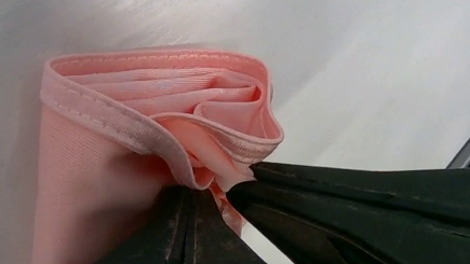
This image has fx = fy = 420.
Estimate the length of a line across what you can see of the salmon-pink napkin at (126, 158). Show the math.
Real size ≈ 6.0 cm
Endpoints: (40, 158), (263, 158)
Size in the image = 263 - 40 = 223 px
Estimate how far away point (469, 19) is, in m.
0.288
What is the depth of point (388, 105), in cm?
25.2
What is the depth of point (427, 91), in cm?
28.5
